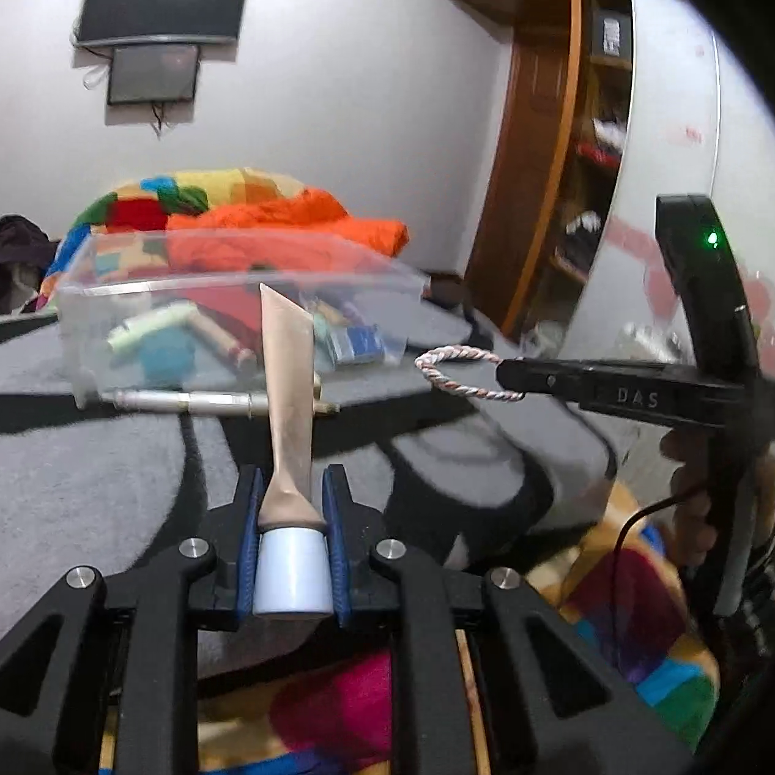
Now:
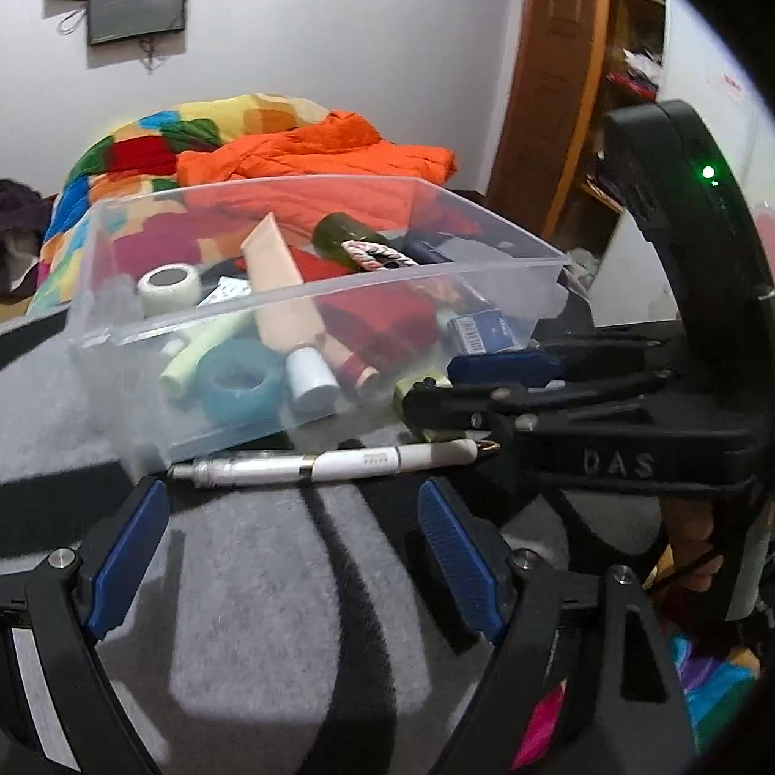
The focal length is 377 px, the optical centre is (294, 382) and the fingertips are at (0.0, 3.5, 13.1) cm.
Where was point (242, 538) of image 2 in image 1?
[132, 436]
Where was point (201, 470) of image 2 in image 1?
[118, 395]
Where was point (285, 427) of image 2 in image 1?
[183, 385]
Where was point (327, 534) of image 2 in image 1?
[188, 441]
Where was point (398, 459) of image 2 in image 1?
[249, 403]
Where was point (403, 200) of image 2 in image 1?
[321, 253]
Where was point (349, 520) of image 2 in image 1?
[207, 437]
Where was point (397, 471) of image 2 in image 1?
[249, 413]
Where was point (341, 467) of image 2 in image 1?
[208, 403]
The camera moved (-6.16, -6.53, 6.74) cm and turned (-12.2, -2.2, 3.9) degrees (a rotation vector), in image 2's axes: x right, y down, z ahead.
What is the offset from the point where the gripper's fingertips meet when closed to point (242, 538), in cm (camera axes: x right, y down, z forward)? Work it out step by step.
In image 1: (132, 436)
Lens distortion: small
Without the rotation = (132, 436) rotated by (12.2, 2.2, -3.9) degrees = (152, 365)
Shift in y = 365 - 538 = -173 px
Pixels from centre = 365 - 382 = -17 px
Depth = (focal length × move down - pixels from centre × move ahead) / shift = (377 × (-6.53) - (-17) × 6.74) / (-173) = (-2461.81 - (-114.58)) / (-173) = -2347.23 / (-173) = 13.6 cm
Right of the camera ≈ -2.0 cm
Down from the camera ≈ 6.0 cm
From the fingertips = (right, down, depth) - fingertips = (-2.0, 6.0, 13.6) - (0.0, 3.5, 13.1) = (-2.0, 2.5, 0.5) cm
Would closing now pinch that exact spot? no
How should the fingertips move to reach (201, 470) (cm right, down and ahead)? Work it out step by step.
In image 1: (118, 395)
Lens distortion: small
Without the rotation = (118, 395) rotated by (12.2, 2.2, -3.9) degrees = (132, 326)
Shift in y = 326 - 470 = -144 px
Pixels from centre = 326 - 382 = -56 px
Depth = (focal length × move down - pixels from centre × move ahead) / shift = (377 × (-6.53) - (-56) × 6.74) / (-144) = (-2461.81 - (-377.44)) / (-144) = -2084.37 / (-144) = 14.5 cm
Right of the camera ≈ -3.7 cm
Down from the camera ≈ 3.5 cm
From the fingertips = (right, down, depth) - fingertips = (-3.7, 3.5, 14.5) - (0.0, 3.5, 13.1) = (-3.7, 0.0, 1.4) cm
Would closing now pinch that exact spot? maybe
